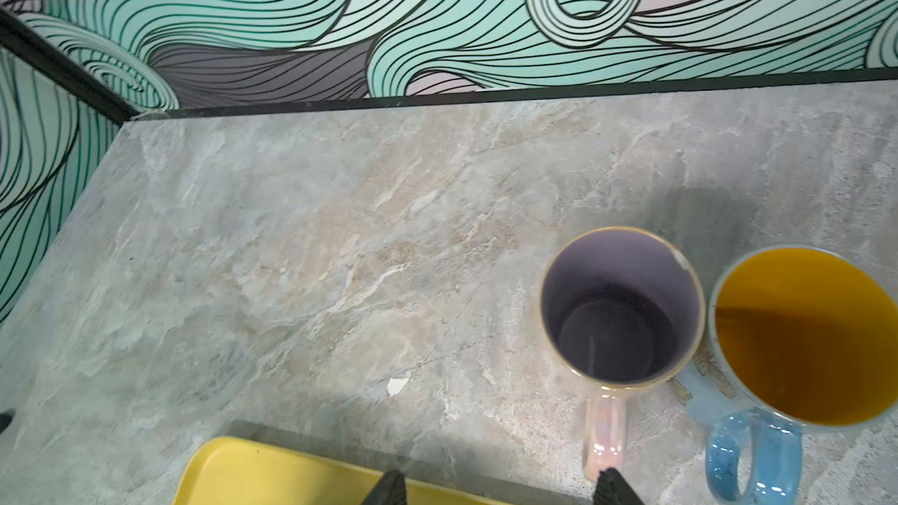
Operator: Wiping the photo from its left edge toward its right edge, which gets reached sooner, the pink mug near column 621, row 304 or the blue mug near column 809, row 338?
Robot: the pink mug
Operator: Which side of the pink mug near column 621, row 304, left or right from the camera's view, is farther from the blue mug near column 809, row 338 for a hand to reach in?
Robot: left
